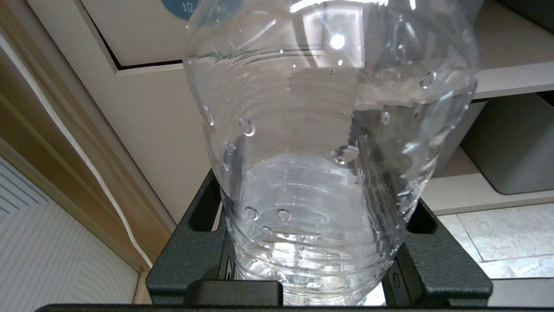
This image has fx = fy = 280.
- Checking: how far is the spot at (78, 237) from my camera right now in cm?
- Approx. 52.0 cm.
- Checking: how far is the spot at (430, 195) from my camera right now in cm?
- Approx. 84.0 cm.
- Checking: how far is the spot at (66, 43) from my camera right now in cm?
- Approx. 36.9 cm.
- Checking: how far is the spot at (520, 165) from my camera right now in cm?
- Approx. 73.2 cm.
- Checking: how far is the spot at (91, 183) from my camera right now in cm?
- Approx. 50.7 cm.
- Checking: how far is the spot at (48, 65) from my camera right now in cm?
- Approx. 35.6 cm.
